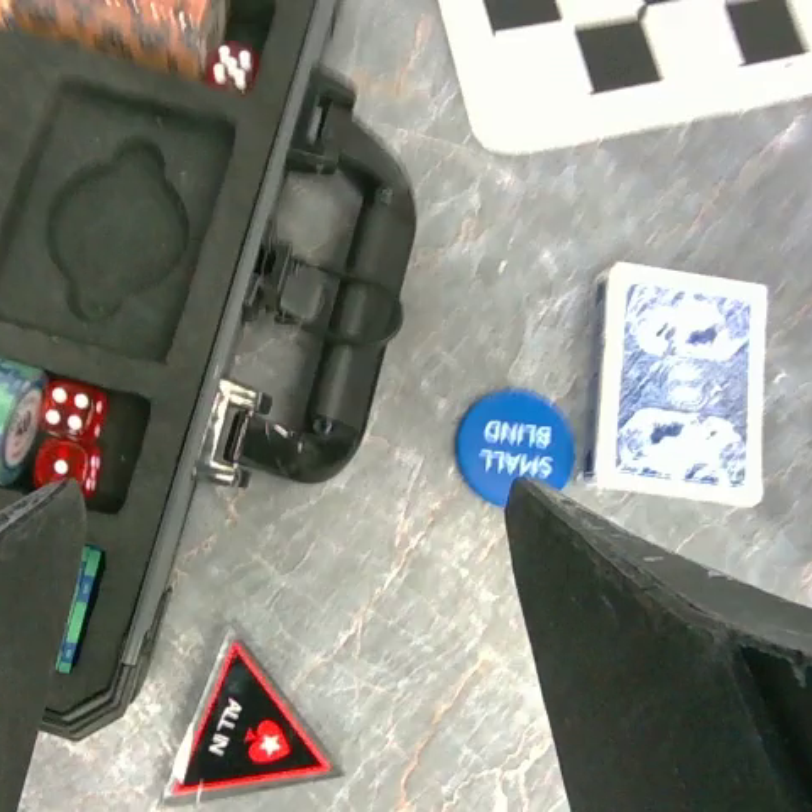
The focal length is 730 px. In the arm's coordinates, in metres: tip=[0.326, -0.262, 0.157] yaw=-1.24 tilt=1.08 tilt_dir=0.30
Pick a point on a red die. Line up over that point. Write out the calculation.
Red die: at (75, 405)
Spot straight below the gripper: (282, 527)
Error right in the picture ≈ -0.069 m
Error up in the picture ≈ 0.039 m
Picture right, in the arm's axes = (cos(yaw), sin(yaw)) = (cos(-1.24), sin(-1.24)) = (0.325, -0.946)
Picture up, in the arm's axes = (-sin(yaw), cos(yaw)) = (0.946, 0.325)
Move = error right × picture right + error up × picture up = -0.069 × (0.325, -0.946) + 0.039 × (0.946, 0.325) = (0.014, 0.078) m
Goal = tip + move = (0.326, -0.262) + (0.014, 0.078) = (0.340, -0.184) m
Distance to move = √(0.014² + 0.078²) = 0.079 m
Already lined up (within 0.02 m)? 0.079 ≥ 0.02, so no
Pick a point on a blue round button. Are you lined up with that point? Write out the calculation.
Blue round button: at (515, 432)
Spot straight below the gripper: (282, 527)
Error right in the picture ≈ 0.095 m
Error up in the picture ≈ 0.037 m
Picture right, in the arm's axes = (cos(yaw), sin(yaw)) = (cos(-1.24), sin(-1.24)) = (0.325, -0.946)
Picture up, in the arm's axes = (-sin(yaw), cos(yaw)) = (0.946, 0.325)
Move = error right × picture right + error up × picture up = 0.095 × (0.325, -0.946) + 0.037 × (0.946, 0.325) = (0.066, -0.078) m
Goal = tip + move = (0.326, -0.262) + (0.066, -0.078) = (0.392, -0.340) m
Distance to move = √(0.066² + (-0.078)²) = 0.102 m
Lined up (within 0.02 m)? 0.102 ≥ 0.02, so no
